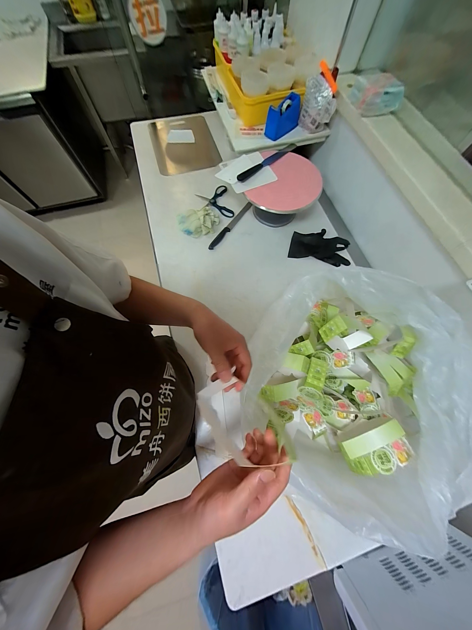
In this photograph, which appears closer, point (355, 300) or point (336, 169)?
point (355, 300)

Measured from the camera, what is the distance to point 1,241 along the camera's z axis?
192 millimetres

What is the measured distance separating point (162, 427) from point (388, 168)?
0.98 meters

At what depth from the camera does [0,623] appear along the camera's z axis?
6.03 inches

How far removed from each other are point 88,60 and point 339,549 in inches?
108.48

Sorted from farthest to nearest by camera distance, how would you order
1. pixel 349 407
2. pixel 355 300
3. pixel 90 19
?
pixel 90 19 → pixel 349 407 → pixel 355 300

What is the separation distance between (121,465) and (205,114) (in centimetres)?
152.8

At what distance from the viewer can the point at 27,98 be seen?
46.96 inches

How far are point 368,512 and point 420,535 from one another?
0.07 metres

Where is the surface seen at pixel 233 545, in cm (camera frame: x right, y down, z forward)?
(-0.7, 58.9, 52.3)

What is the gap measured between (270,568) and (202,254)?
92.0 cm

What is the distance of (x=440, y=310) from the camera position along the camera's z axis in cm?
44.2

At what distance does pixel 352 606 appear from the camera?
41.6 cm

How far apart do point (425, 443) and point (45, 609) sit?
0.61m

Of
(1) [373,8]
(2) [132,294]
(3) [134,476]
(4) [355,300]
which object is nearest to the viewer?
(3) [134,476]

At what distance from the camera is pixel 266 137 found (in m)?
0.78

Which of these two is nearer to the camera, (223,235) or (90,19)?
(223,235)

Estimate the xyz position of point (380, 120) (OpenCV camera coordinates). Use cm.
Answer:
(45.6, -61.4, 64.5)

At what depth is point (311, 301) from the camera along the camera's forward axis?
452 millimetres

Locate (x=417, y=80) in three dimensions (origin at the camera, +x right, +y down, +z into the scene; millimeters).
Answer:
(595, -768, 669)

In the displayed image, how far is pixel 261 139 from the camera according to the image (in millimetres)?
773

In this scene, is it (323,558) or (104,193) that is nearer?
(323,558)

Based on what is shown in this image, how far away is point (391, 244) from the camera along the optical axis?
2.623 ft
